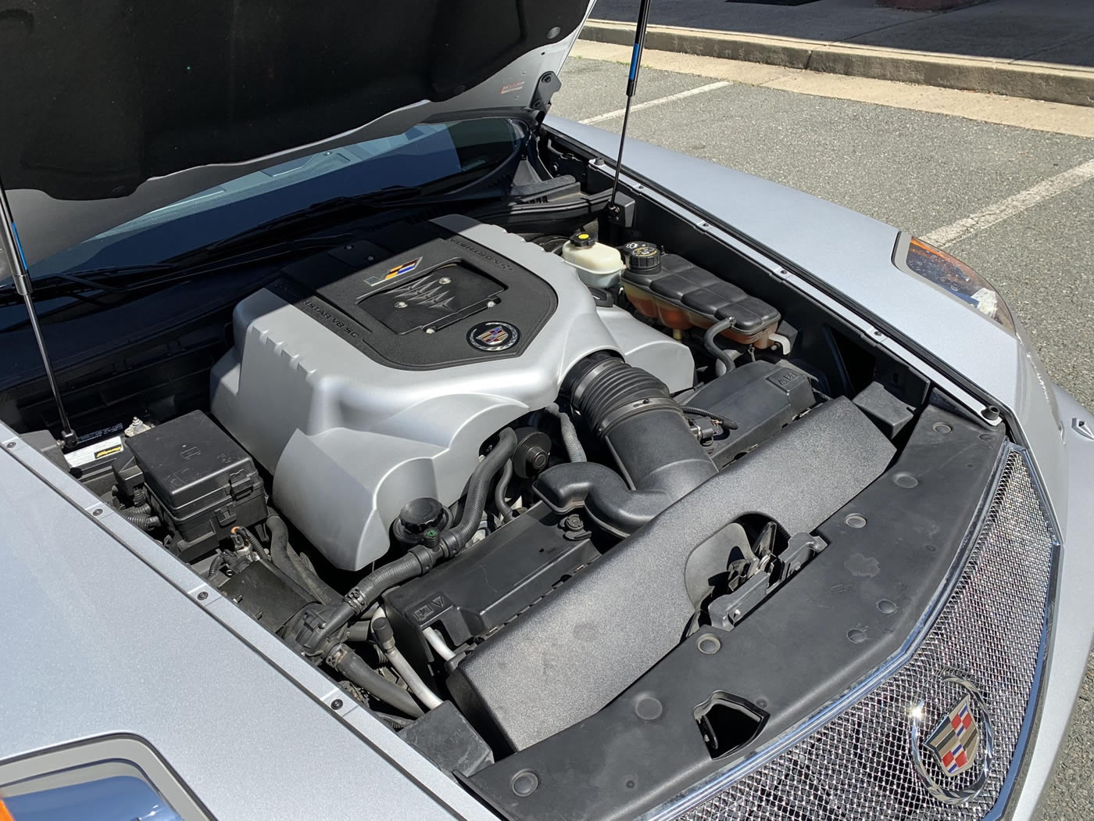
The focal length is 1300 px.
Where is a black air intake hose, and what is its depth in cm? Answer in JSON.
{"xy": [631, 445], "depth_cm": 191.7}
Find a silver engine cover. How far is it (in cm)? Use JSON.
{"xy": [402, 413], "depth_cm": 190.3}
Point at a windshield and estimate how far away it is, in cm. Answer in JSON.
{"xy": [297, 191], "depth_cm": 238.0}
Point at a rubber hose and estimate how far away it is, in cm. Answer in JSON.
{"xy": [410, 560], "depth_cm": 182.4}
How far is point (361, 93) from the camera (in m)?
2.109
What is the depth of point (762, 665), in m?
1.603
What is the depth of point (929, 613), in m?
1.667
